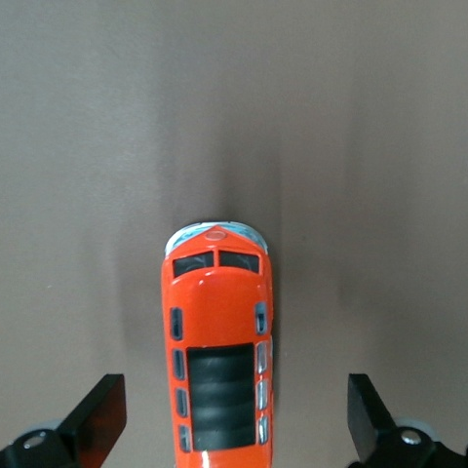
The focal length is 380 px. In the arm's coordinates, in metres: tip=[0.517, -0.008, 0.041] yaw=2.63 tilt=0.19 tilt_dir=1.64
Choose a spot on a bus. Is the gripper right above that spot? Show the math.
Bus: pixel (217, 337)
Where the gripper would land: (237, 381)
Offset right in the picture ≈ -0.007 m
Offset up in the picture ≈ 0.023 m
Picture right, in the arm's axes = (cos(yaw), sin(yaw)) = (cos(2.63), sin(2.63)) = (-0.872, 0.490)
Picture up, in the arm's axes = (-sin(yaw), cos(yaw)) = (-0.490, -0.872)
Move = offset right · picture right + offset up · picture up = -0.007 · (-0.872, 0.490) + 0.023 · (-0.490, -0.872) = (-0.005, -0.023) m
Goal = tip + move = (0.517, -0.008) + (-0.005, -0.023) = (0.512, -0.031) m
Distance to move = √((-0.005)² + (-0.023)²) = 0.024 m
Lined up (within 0.02 m)? 0.024 ≥ 0.02, so no
